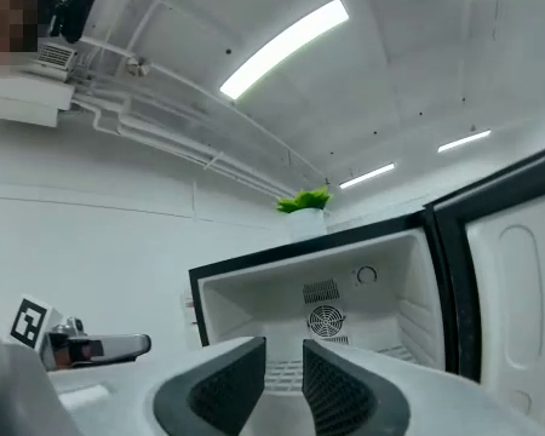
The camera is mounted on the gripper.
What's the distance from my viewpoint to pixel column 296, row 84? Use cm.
261.9 centimetres.

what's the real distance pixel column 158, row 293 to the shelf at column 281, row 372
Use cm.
197.5 centimetres.

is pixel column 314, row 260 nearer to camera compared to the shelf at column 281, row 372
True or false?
True.

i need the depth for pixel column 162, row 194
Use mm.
2281 millimetres.

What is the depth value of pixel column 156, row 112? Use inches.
80.8 inches.

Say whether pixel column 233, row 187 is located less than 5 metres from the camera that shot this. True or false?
True.

